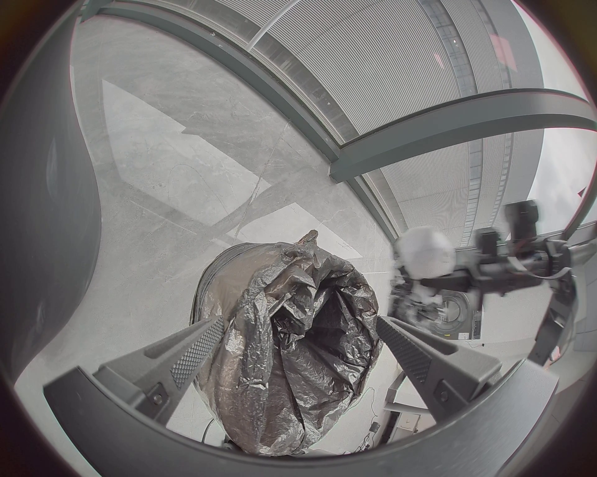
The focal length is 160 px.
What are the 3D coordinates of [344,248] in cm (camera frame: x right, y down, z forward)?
(19.0, 3.6, 64.4)

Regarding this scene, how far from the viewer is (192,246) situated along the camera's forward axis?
10.49 inches

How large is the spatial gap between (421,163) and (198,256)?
35.99 inches

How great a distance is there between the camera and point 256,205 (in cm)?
38.0

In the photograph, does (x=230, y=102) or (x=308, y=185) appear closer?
(x=230, y=102)

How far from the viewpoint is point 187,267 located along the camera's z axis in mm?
254

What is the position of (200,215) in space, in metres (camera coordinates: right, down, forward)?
(-0.191, -0.049, 0.284)

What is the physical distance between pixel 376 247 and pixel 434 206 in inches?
18.83

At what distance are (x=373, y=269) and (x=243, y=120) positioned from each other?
0.904 m

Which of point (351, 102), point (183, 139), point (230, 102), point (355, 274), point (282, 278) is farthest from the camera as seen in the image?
point (351, 102)

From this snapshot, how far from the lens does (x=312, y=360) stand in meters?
0.212

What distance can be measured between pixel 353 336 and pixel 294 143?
57.7 cm

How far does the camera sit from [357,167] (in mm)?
566

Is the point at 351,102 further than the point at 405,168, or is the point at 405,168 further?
the point at 405,168

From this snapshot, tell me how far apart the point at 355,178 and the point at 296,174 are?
37.0 centimetres

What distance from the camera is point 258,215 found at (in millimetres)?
381

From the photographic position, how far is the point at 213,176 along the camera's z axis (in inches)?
12.15

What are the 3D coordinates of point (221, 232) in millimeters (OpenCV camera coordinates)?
(-157, -16, 312)

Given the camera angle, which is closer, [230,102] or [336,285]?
[336,285]

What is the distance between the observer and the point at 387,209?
0.963 metres

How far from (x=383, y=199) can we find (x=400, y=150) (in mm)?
495

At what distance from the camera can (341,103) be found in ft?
1.565

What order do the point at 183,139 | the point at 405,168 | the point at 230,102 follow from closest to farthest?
the point at 183,139 < the point at 230,102 < the point at 405,168
